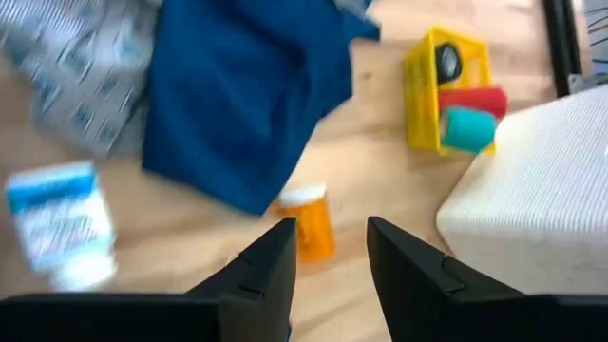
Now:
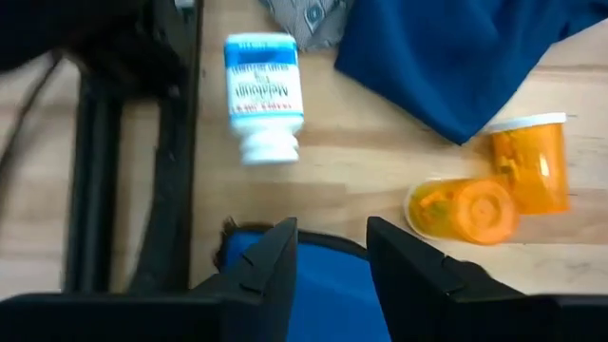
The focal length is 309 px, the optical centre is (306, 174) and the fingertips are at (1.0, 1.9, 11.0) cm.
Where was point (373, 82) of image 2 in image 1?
[182, 179]
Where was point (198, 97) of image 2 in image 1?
out of view
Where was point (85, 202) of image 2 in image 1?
out of view
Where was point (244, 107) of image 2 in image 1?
[45, 251]
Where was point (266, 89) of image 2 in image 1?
[67, 226]
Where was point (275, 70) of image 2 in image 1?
[73, 205]
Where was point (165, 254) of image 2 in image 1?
out of view
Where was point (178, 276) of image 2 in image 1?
out of view
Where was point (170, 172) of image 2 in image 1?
out of view
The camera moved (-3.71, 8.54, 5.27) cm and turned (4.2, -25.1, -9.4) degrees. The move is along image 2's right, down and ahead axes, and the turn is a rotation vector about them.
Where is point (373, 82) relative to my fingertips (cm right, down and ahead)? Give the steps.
In image 1: (182, 179)
Lens distortion: small
Without the rotation = (182, 179) rotated by (-4.2, 25.1, 9.4) degrees = (322, 193)
Parallax in y = 193 - 82 = 111 px
Pixels from centre = 193 - 174 = 19 px
Depth = (focal length × move down - pixels from centre × move ahead) / parallax = (309 × 8.54 - 19 × 5.27) / 111 = (2638.86 - 100.13) / 111 = 2538.73 / 111 = 22.9 cm
Right of the camera = (x - centre x) × depth / focal length = (373 - 306) × 22.9 / 309 = 5.0 cm
Down from the camera = (y - centre y) × depth / focal length = (82 - 174) × 22.9 / 309 = -6.8 cm
From the fingertips = (right, down, depth) - fingertips = (5.0, -6.8, 22.9) - (1.0, 1.9, 11.0) = (4.0, -8.7, 11.9) cm
Would the fingertips close on that exact spot? no
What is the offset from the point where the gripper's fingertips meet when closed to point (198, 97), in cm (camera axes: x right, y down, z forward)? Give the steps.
In image 1: out of view, so can't triangulate
Estimated depth ≈ 22.5 cm
Right of the camera = (x - centre x) × depth / focal length = (198 - 306) × 22.5 / 309 = -7.9 cm
Down from the camera = (y - centre y) × depth / focal length = (97 - 174) × 22.5 / 309 = -5.6 cm
From the fingertips = (right, down, depth) - fingertips = (-7.9, -5.6, 22.5) - (1.0, 1.9, 11.0) = (-8.9, -7.5, 11.5) cm
Would the fingertips close on that exact spot? no
